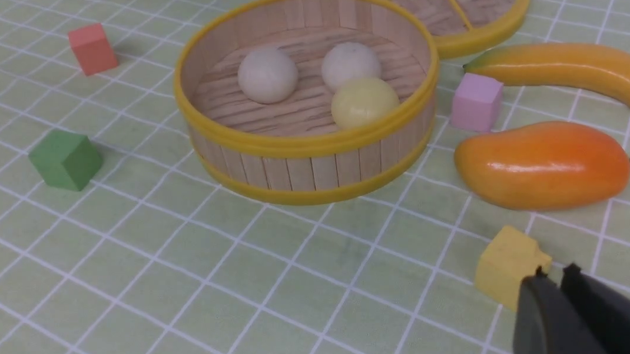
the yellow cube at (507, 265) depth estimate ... 33.0 centimetres.
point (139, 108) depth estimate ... 54.1 centimetres.
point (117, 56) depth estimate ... 61.5 centimetres.
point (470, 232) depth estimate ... 39.2 centimetres.
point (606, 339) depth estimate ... 8.4 centimetres.
